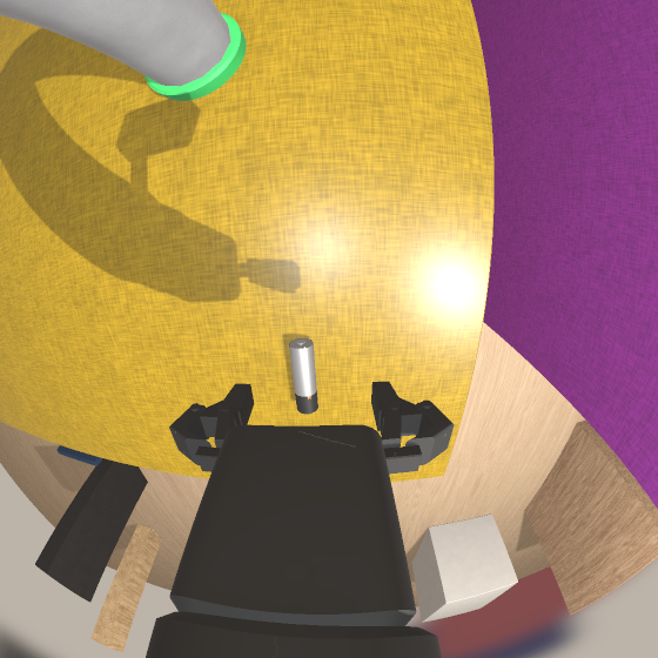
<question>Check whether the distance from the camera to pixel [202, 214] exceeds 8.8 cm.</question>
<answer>Yep</answer>
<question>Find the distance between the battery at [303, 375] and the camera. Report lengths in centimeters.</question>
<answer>25 cm</answer>
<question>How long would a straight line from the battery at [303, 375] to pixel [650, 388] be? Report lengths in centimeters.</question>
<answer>51 cm</answer>
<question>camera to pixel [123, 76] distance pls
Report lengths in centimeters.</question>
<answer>15 cm</answer>
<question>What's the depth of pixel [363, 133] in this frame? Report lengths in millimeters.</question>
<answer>190 mm</answer>
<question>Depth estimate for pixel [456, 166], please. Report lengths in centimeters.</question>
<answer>20 cm</answer>
